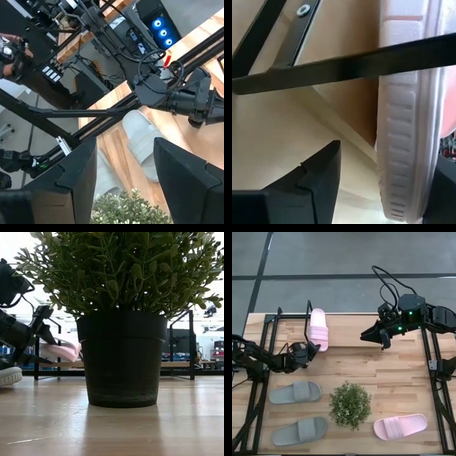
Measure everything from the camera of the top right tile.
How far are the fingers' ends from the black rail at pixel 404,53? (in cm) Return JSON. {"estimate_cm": 6.3}
